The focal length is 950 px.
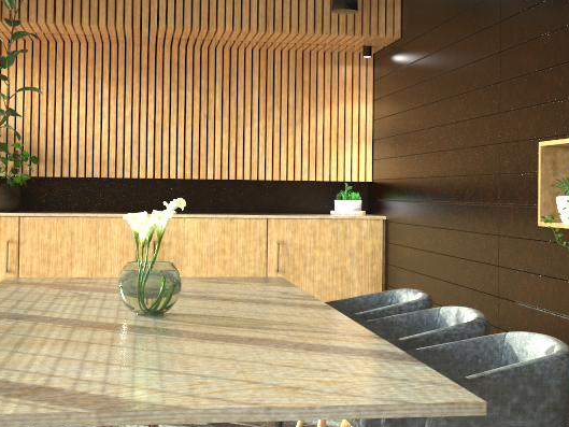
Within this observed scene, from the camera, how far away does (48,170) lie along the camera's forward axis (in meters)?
10.0

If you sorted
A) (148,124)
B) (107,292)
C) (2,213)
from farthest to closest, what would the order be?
(148,124) > (2,213) > (107,292)

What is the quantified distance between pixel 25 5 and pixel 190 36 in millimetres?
1619

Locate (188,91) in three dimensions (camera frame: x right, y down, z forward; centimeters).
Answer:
(-103, -131, 1025)

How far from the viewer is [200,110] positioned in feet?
34.4

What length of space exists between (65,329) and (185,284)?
199 cm

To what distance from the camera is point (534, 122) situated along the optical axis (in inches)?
244

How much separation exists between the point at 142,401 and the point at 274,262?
7187 millimetres

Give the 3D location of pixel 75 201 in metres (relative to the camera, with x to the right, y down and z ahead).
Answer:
(-2.24, -0.13, 10.30)

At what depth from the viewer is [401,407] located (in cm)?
264

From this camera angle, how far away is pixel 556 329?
587cm

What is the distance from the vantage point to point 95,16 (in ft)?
29.4

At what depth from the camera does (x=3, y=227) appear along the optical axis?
941cm

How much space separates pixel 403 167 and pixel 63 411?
7.07 m

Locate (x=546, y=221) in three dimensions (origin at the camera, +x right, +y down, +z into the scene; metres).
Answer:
(1.34, 0.04, 4.86)

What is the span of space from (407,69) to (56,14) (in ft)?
11.1

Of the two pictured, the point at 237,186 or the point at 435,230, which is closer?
the point at 435,230

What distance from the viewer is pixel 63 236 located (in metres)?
9.50

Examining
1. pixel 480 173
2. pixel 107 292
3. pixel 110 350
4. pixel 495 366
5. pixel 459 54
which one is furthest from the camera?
pixel 459 54

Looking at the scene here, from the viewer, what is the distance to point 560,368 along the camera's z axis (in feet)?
11.6

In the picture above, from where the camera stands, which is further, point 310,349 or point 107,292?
point 107,292

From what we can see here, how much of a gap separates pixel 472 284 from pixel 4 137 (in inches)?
207

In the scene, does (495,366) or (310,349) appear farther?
(495,366)
